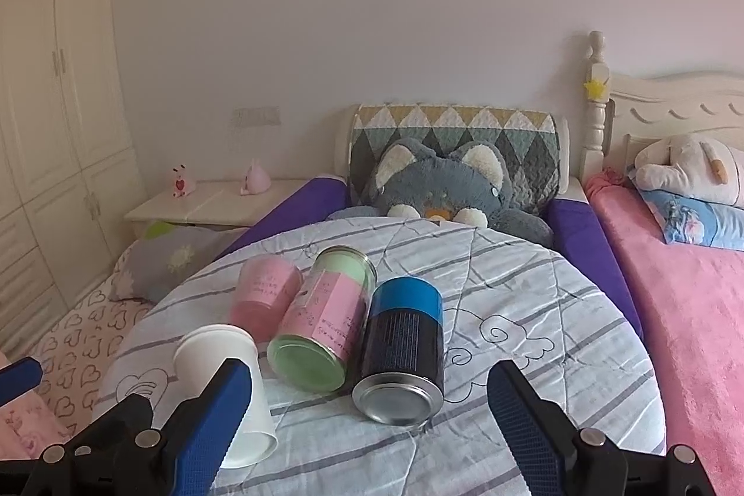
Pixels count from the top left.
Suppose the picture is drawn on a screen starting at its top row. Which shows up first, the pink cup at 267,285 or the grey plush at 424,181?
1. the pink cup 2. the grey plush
2.
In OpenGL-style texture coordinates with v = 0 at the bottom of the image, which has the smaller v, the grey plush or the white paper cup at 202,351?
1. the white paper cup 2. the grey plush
1.
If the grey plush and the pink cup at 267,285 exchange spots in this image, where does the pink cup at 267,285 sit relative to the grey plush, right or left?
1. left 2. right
2.
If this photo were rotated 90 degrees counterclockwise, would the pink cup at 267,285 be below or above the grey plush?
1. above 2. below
2.
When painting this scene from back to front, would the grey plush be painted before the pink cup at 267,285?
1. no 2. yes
2.
